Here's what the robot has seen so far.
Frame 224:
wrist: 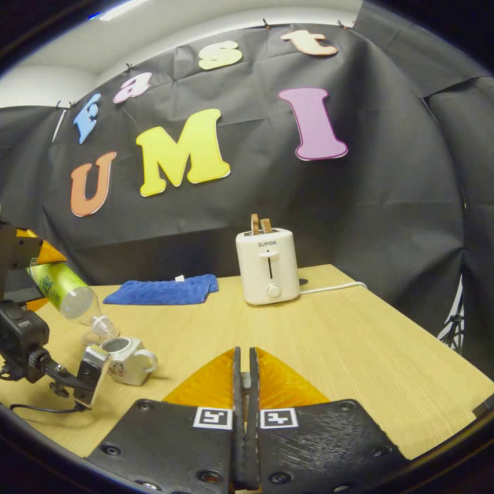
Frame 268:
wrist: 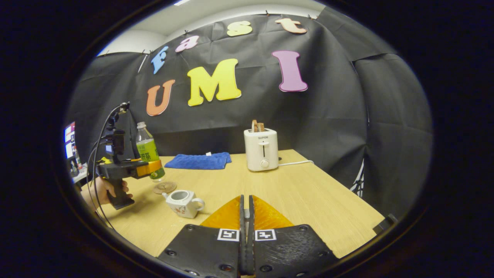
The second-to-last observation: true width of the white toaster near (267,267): 11.9 cm
